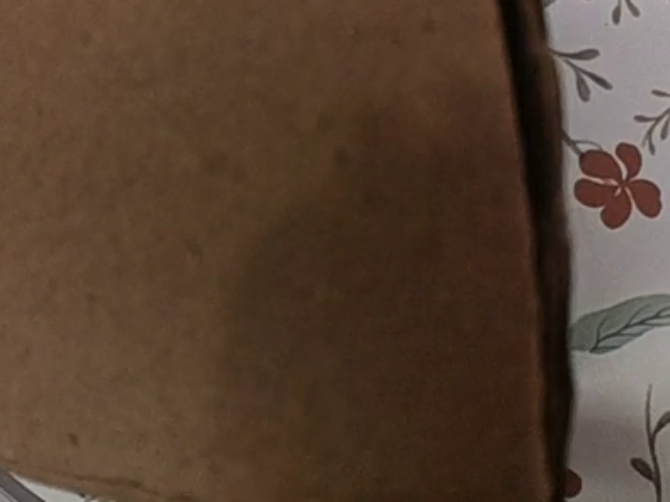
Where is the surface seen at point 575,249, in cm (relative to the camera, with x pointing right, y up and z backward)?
(4.8, 0.0, -11.0)

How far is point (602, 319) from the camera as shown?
106 millimetres

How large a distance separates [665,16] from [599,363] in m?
0.08

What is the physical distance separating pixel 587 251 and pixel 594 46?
1.78 inches

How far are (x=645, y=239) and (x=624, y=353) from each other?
0.02 metres

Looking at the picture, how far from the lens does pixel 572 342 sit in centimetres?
10.8

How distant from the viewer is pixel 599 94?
0.368 ft

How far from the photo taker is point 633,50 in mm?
110

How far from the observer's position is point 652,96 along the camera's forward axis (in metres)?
0.11

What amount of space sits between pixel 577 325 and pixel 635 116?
0.04m

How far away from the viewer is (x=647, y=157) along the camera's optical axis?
0.11 m

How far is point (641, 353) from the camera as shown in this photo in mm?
102

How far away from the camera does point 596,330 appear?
10.6 cm

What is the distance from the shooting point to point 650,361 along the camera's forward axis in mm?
102

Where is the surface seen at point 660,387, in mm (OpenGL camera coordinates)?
(64, -28, -100)

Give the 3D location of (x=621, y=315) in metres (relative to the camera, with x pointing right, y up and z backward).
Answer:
(0.056, -0.014, -0.105)
